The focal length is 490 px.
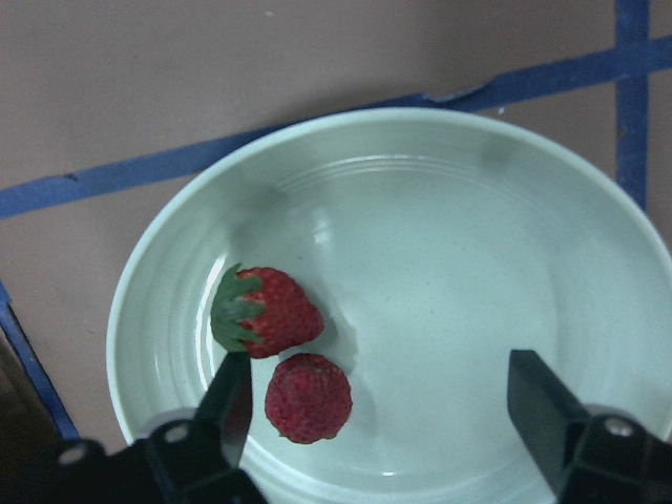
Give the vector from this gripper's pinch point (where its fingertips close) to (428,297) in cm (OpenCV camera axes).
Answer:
(1.9, -2.2, 1.6)

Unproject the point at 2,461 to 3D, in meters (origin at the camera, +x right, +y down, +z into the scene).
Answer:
(-0.156, 0.096, 0.222)

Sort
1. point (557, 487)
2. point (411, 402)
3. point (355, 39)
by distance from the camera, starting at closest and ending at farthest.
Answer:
point (557, 487) → point (355, 39) → point (411, 402)

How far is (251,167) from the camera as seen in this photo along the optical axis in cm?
14.5

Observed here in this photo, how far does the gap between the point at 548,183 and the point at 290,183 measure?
78 millimetres

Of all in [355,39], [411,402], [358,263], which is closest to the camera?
[355,39]

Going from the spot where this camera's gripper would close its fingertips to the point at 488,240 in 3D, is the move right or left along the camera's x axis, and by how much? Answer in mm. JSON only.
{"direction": "right", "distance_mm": 37}

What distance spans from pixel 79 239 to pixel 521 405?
0.524 feet

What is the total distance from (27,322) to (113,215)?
0.063 m

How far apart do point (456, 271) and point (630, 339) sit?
0.205 ft

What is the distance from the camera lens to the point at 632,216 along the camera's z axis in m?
0.141

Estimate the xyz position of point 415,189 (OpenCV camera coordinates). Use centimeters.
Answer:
(2.3, -1.9, 15.7)

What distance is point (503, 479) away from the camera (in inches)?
7.94

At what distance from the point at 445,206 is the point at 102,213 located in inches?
4.75

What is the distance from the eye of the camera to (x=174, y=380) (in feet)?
0.604

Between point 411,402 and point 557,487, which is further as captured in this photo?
point 411,402

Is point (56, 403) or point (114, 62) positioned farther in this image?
point (56, 403)

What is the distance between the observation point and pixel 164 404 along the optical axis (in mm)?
186

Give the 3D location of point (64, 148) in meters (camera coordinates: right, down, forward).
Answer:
(-0.096, -0.035, 0.168)

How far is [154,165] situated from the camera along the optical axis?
16.8 centimetres

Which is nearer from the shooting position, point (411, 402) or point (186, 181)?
point (186, 181)

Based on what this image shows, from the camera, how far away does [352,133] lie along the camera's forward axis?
14.0 cm

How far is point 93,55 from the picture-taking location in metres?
0.156

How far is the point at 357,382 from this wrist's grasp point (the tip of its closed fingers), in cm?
3.4

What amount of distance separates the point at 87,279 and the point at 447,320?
136 millimetres

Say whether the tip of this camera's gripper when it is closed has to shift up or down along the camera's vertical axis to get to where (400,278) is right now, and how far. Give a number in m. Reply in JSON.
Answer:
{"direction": "up", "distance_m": 0.029}

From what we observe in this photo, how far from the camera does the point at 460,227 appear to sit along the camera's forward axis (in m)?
0.164
